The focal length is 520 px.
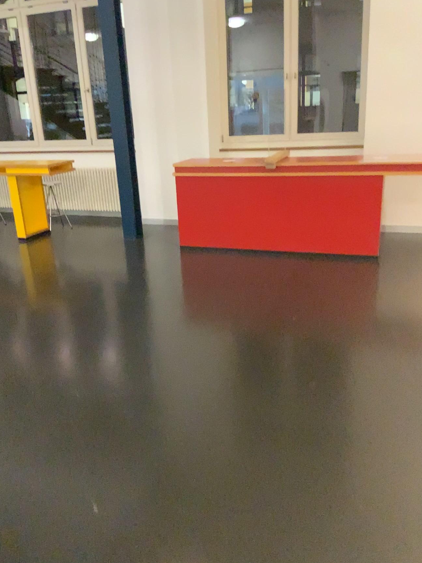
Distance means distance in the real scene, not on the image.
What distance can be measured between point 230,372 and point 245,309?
0.94 m

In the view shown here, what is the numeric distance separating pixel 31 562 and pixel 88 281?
2.93 m

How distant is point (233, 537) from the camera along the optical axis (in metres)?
1.83

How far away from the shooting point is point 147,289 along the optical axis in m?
4.29

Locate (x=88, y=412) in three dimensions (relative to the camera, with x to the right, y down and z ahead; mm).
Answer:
(-617, 656, 2618)

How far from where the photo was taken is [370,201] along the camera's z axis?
4.71m

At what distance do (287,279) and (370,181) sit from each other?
47.5 inches

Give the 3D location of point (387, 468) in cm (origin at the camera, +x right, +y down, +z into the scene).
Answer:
(72, 76, 213)

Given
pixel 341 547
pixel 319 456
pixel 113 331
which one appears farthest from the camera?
pixel 113 331

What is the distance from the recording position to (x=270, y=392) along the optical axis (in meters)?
2.72

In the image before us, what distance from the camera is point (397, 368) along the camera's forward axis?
2.91 meters

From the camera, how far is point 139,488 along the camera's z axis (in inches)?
82.1

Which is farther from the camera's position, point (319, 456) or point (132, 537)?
point (319, 456)

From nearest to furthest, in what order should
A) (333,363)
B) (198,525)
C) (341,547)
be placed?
(341,547) → (198,525) → (333,363)

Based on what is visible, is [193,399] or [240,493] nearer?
[240,493]

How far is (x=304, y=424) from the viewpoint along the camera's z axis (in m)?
2.44

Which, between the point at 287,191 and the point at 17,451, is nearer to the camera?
the point at 17,451

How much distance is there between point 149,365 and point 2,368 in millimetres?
885

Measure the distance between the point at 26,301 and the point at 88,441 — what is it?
6.73 feet

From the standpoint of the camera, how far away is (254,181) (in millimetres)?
4953

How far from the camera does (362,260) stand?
4.84 meters

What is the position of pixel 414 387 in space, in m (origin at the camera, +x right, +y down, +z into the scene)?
(1.05, 0.55, 2.70)

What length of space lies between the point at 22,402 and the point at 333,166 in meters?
3.34
